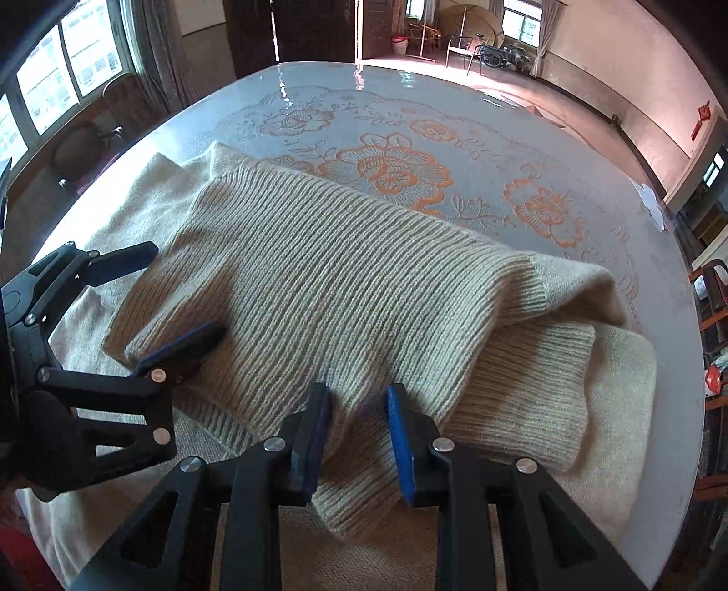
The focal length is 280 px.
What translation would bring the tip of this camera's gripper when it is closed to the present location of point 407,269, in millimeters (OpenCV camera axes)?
(23, -60, 3)

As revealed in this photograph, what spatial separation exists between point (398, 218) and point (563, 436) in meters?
0.147

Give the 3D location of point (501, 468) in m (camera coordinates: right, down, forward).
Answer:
(0.044, 0.046, 0.070)

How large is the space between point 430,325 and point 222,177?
18.2 cm

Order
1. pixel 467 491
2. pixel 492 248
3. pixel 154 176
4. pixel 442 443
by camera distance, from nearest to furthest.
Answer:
pixel 467 491
pixel 442 443
pixel 492 248
pixel 154 176

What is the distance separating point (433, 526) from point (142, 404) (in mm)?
149

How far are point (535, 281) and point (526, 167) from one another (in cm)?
24.2

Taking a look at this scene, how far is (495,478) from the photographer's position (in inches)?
2.62

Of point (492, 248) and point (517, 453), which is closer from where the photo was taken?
point (517, 453)

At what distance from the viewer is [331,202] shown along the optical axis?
15.4 cm

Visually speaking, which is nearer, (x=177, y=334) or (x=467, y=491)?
(x=467, y=491)

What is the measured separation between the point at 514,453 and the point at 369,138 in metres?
0.318

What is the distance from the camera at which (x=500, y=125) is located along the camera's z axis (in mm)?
312

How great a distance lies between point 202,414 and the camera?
4.80 inches

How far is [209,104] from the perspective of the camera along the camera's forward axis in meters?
0.364

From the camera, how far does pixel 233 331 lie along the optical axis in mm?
131

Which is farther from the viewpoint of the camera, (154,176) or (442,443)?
(154,176)

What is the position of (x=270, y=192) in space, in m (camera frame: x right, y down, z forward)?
(-0.057, -0.083, 0.164)

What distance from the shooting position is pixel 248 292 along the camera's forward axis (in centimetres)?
13.6

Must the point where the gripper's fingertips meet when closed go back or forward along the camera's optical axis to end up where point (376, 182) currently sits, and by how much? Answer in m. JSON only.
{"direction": "forward", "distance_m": 0.104}

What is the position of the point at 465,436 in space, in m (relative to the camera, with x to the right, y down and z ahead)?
(0.048, 0.053, 0.112)

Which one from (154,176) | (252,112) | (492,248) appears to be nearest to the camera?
(492,248)

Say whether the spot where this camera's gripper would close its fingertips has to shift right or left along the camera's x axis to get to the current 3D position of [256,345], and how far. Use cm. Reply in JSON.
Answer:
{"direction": "left", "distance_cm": 4.9}

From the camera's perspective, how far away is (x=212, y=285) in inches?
5.31

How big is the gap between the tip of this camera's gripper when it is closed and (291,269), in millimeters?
71

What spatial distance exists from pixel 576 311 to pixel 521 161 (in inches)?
9.76

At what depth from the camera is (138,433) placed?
8.4 cm
